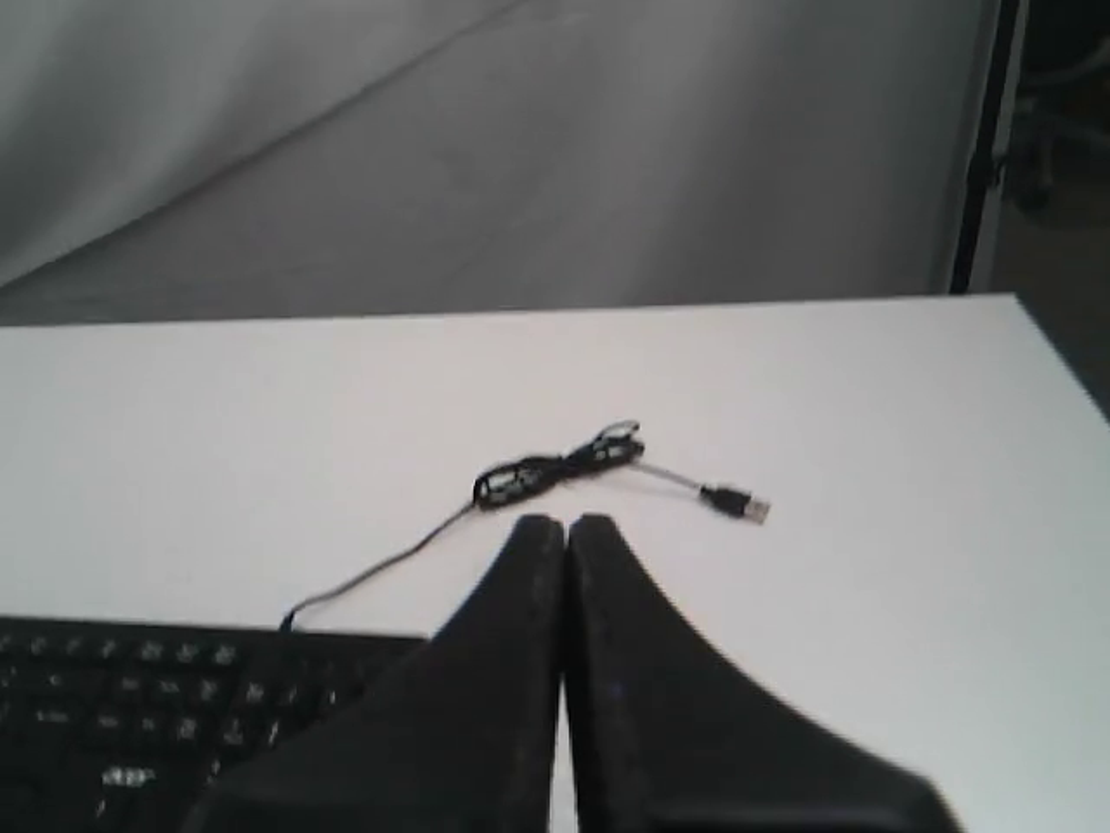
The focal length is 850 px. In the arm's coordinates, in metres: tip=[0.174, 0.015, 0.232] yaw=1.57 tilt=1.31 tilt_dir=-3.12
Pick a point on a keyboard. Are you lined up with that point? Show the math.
Keyboard: at (125, 719)
Spot straight below the gripper: below the image
Gap right in the image ~ -0.212 m
Gap up in the image ~ 0.153 m
Image right, in the arm's axes = (cos(yaw), sin(yaw)) = (cos(1.57), sin(1.57)) = (0.001, 1.000)
Image up, in the arm's axes = (-sin(yaw), cos(yaw)) = (-1.000, 0.001)
Move = gap right * image right + gap up * image up = -0.212 * (0.001, 1.000) + 0.153 * (-1.000, 0.001) = (-0.153, -0.212) m
Goal = tip + move = (0.174, 0.015) + (-0.153, -0.212) = (0.021, -0.197) m
Distance to move = sqrt((-0.153)**2 + (-0.212)**2) = 0.261 m
Lined up (within 0.02 m)? 0.261 >= 0.02, so no
